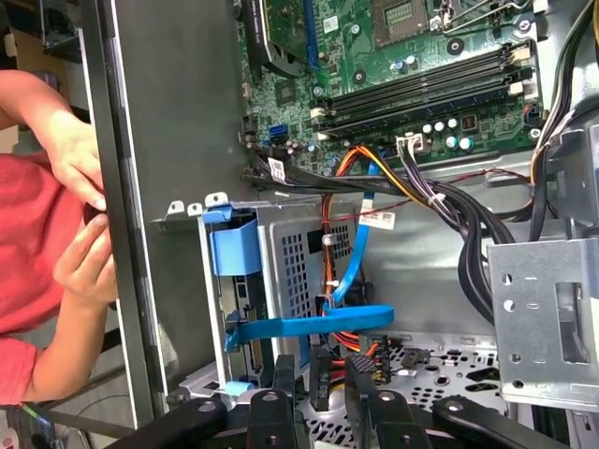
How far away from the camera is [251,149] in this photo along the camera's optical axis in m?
0.364

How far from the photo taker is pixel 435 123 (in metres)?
0.274

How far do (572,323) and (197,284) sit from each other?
9.34 inches

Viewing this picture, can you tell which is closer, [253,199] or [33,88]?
[253,199]

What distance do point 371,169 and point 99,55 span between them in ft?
0.638

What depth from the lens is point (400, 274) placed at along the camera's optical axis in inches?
12.74

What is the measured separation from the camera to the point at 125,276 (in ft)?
0.777

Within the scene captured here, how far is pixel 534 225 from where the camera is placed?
19.5cm

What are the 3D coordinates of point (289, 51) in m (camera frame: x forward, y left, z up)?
(0.292, 0.006, 0.140)

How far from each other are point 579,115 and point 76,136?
0.536 meters

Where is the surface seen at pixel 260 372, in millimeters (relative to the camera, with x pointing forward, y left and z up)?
(216, 21, -84)

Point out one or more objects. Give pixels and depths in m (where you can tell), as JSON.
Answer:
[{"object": "white tag", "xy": [373, 220], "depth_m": 0.266}, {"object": "perforated cage", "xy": [290, 271], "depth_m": 0.234}, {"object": "disk", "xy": [233, 249], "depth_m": 0.210}, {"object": "flat blue cable", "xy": [310, 323]}]

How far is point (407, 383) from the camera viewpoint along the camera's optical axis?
0.251 metres

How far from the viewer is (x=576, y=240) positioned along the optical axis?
12.6cm

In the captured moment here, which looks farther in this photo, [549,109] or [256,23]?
[256,23]

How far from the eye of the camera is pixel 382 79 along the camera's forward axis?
0.299 m

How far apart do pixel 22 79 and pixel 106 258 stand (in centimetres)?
37.4

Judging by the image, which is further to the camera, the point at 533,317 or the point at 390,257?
the point at 390,257
